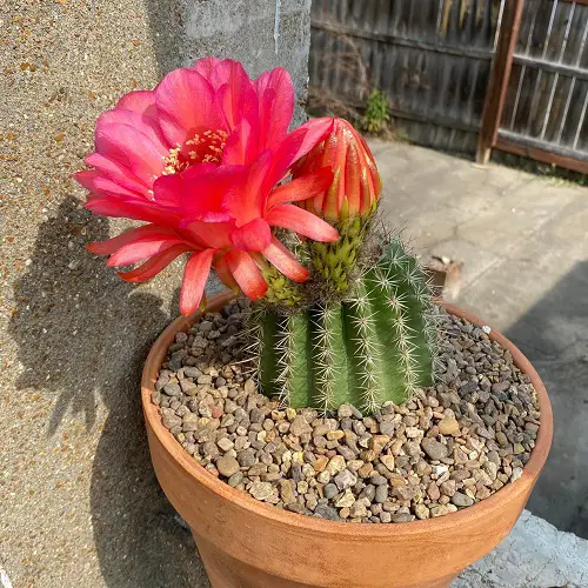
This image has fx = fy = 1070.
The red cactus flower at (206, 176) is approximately 11.5 centimetres in width.
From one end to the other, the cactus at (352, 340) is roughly 9.9 centimetres.
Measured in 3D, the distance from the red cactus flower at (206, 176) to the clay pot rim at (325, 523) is 17.7 centimetres.
